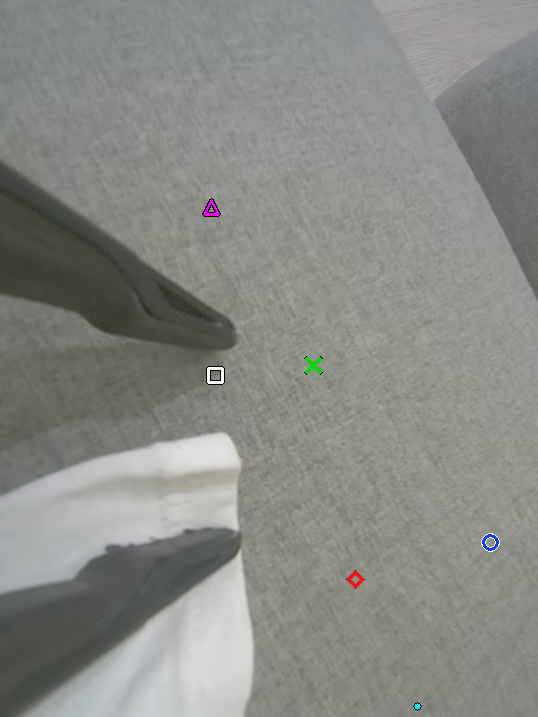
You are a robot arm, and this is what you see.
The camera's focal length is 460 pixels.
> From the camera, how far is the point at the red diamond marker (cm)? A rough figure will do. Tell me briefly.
That's 10 centimetres.
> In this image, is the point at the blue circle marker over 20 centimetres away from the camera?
No
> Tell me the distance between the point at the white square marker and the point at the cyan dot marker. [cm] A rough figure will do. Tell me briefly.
Straight line: 9 centimetres.
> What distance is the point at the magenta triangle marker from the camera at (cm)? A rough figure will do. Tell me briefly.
Around 12 centimetres.
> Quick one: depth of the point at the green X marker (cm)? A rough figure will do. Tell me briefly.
About 12 centimetres.
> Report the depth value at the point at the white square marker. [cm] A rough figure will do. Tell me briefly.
About 11 centimetres.
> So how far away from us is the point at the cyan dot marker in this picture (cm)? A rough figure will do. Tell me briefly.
Depth: 10 centimetres.
